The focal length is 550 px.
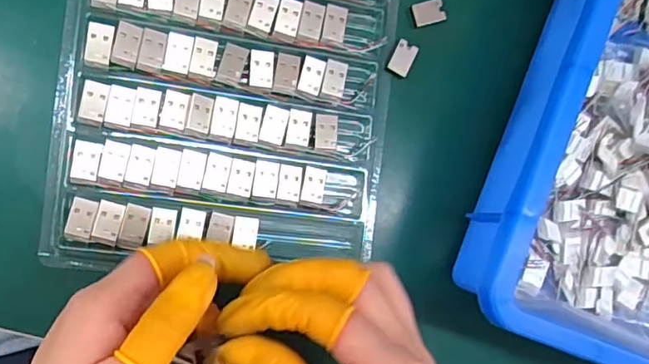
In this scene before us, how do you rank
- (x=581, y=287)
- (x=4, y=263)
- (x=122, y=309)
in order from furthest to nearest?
(x=581, y=287)
(x=4, y=263)
(x=122, y=309)

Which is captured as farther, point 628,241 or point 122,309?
point 628,241

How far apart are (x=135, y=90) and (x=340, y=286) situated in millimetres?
135

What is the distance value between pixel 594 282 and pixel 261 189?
0.643 ft

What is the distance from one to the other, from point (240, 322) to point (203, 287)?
25 millimetres

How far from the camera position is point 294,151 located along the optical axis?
0.283 m

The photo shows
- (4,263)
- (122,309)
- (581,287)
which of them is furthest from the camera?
(581,287)

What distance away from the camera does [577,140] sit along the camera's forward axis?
323mm

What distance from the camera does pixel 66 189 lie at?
0.810 ft

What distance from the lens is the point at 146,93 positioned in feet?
0.855

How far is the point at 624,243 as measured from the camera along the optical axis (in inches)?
13.11

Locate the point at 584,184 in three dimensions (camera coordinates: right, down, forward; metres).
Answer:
(0.143, 0.002, 0.326)

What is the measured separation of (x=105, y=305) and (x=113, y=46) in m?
0.126

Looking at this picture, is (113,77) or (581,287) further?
(581,287)

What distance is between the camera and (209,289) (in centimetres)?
20.7

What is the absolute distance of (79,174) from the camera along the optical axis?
249 mm

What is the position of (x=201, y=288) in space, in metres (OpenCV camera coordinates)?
(-0.047, 0.041, 0.206)

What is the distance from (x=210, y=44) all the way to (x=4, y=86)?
0.327 ft

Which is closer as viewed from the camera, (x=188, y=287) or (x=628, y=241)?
(x=188, y=287)

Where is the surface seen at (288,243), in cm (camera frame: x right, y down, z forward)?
(-1.9, 3.2, 28.3)

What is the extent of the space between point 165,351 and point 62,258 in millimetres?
90

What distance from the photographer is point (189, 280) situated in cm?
20.5

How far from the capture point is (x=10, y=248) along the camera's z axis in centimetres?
24.6
